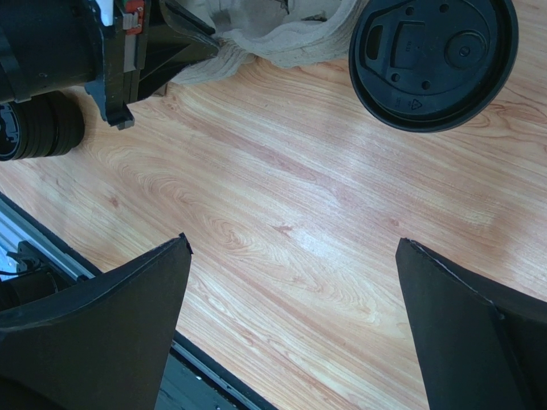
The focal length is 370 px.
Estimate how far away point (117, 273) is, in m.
0.106
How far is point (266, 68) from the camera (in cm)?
35.3
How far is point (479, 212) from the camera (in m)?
0.286
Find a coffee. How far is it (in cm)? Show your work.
Pixel: (434, 60)
Opposite edges: (348, 66), (512, 66)
Size in the image = 512 - 348 = 164 px
Physical size ~ 8.4 cm
Depth = focal length * physical size / size in the image = 370 * 8.4 / 164 = 19.0 cm
